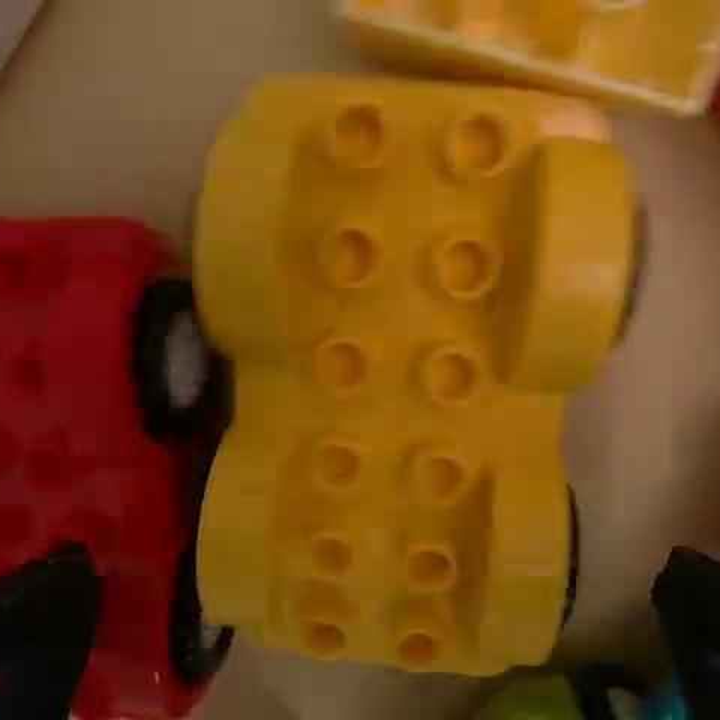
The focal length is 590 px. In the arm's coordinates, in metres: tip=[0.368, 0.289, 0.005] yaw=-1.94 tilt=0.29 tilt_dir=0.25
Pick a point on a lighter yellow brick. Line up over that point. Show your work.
Lighter yellow brick: at (539, 42)
Going straight down, the gripper lands at: (375, 578)
Offset right in the image ≈ 0.022 m
Offset up in the image ≈ 0.078 m
Image right, in the arm's axes = (cos(yaw), sin(yaw)) = (cos(-1.94), sin(-1.94)) = (-0.361, -0.933)
Image up, in the arm's axes = (-sin(yaw), cos(yaw)) = (0.933, -0.361)
Move = offset right × image right + offset up × image up = 0.022 × (-0.361, -0.933) + 0.078 × (0.933, -0.361) = (0.065, -0.049) m
New position = tip + move = (0.368, 0.289) + (0.065, -0.049) = (0.433, 0.240) m
Length of the move = √(0.065² + (-0.049)²) = 0.081 m
Lined up to begin with (within 0.02 m)? 0.081 ≥ 0.02, so no
